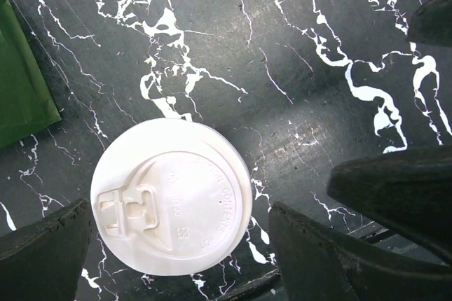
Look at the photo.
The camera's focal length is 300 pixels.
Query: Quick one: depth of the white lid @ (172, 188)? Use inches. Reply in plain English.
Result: 6in.
